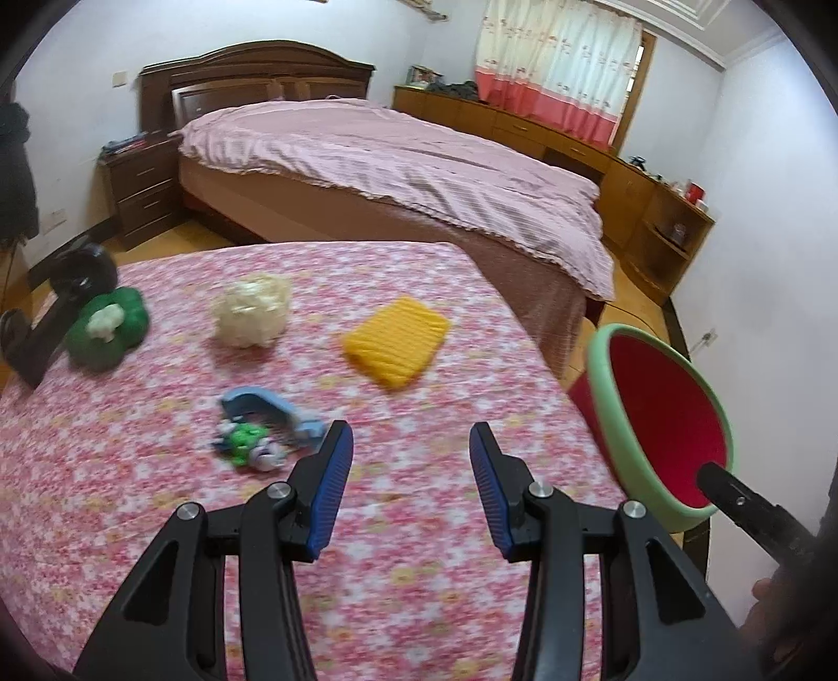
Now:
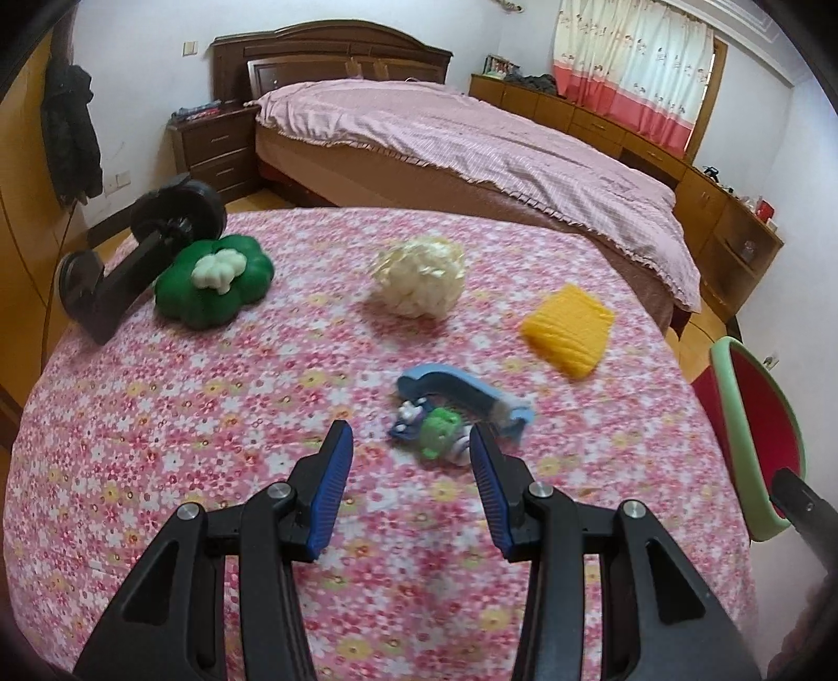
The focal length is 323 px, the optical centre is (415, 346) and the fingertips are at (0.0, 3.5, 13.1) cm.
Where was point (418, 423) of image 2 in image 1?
[230, 436]
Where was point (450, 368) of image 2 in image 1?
[258, 389]
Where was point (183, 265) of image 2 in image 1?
[85, 319]
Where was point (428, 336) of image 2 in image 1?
[257, 362]
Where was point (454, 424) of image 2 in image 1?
[254, 436]
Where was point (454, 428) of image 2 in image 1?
[252, 439]
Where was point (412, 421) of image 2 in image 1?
[227, 435]
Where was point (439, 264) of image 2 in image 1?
[249, 302]
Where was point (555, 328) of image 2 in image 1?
[370, 344]
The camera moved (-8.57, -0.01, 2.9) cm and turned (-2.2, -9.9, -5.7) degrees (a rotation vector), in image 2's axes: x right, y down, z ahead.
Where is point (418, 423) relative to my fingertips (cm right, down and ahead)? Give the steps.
In image 1: (230, 436)
Lens distortion: too large to triangulate
Estimated depth: about 15.2 cm
Right of the camera = (x - centre x) * depth / focal length = (418 - 415) * 15.2 / 323 = 0.1 cm
Down from the camera = (y - centre y) * depth / focal length = (423 - 346) * 15.2 / 323 = 3.6 cm
Offset = (right, down, depth) - fingertips = (0.1, 3.6, 15.2) - (0.0, 3.5, 13.1) = (0.1, 0.1, 2.1) cm
Would the fingertips close on that exact spot? no
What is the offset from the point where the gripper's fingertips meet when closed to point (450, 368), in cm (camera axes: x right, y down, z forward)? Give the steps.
In image 1: (258, 389)
Lens distortion: too large to triangulate
Estimated depth: about 17.1 cm
Right of the camera = (x - centre x) * depth / focal length = (450 - 415) * 17.1 / 323 = 1.9 cm
Down from the camera = (y - centre y) * depth / focal length = (368 - 346) * 17.1 / 323 = 1.2 cm
Offset = (right, down, depth) - fingertips = (1.9, 1.2, 17.1) - (0.0, 3.5, 13.1) = (1.9, -2.3, 4.0) cm
Would the fingertips close on that exact spot? no
